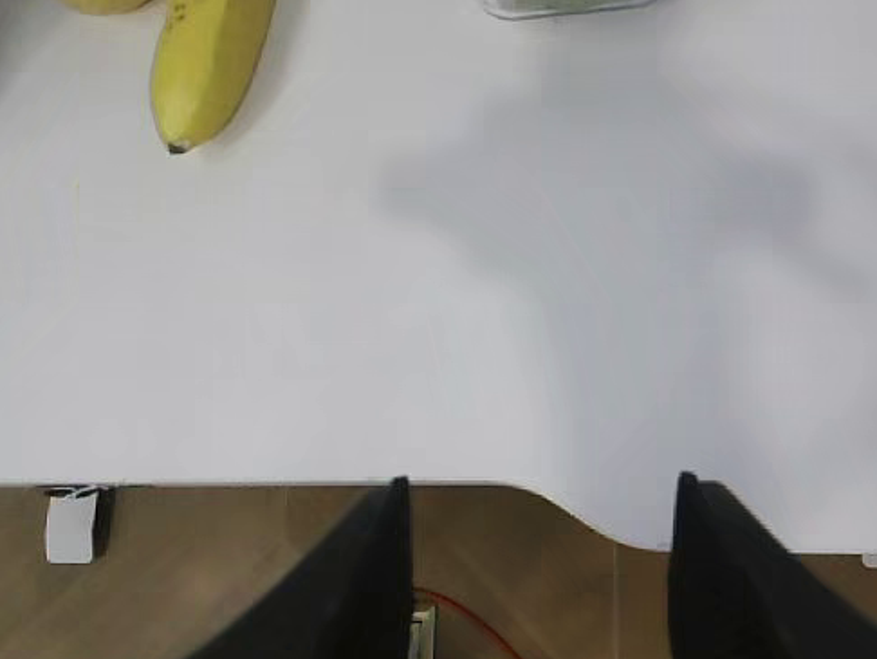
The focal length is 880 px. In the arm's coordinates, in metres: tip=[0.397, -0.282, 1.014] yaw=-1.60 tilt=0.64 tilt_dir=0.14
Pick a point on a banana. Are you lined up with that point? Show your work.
Banana: pixel (215, 49)
Where the gripper would land if lowered vertically: (594, 538)
Error right in the picture ≈ -0.147 m
Error up in the picture ≈ 0.192 m
Picture right, in the arm's axes = (cos(yaw), sin(yaw)) = (cos(-1.60), sin(-1.60)) = (-0.029, -1.000)
Picture up, in the arm's axes = (-sin(yaw), cos(yaw)) = (1.000, -0.029)
Move = error right · picture right + error up · picture up = -0.147 · (-0.029, -1.000) + 0.192 · (1.000, -0.029) = (0.196, 0.141) m
Target = tip + move = (0.397, -0.282) + (0.196, 0.141) = (0.593, -0.141) m
Distance to move = √(0.196² + 0.141²) = 0.241 m
Lined up (within 0.02 m)? 0.241 ≥ 0.02, so no
